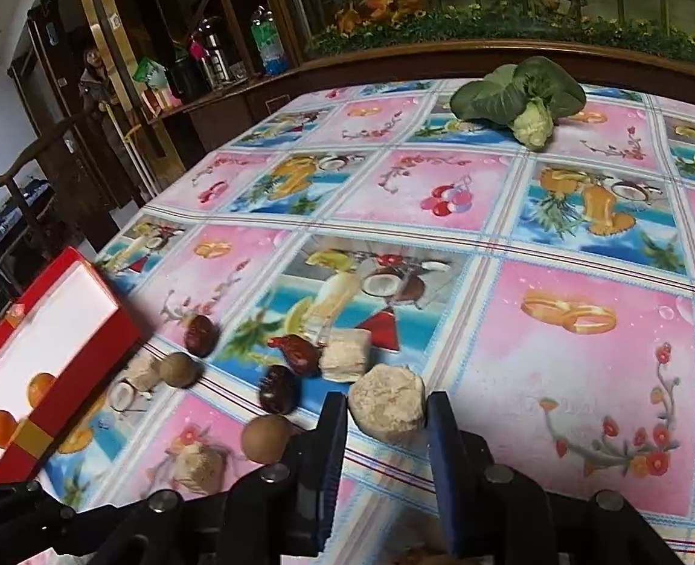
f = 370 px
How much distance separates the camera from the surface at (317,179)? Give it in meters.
Looks like 0.367 m.
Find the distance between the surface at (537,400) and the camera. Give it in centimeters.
Looks like 14.4 cm.
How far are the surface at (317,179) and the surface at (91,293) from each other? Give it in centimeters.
~26.8 cm
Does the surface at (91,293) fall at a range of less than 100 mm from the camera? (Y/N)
N
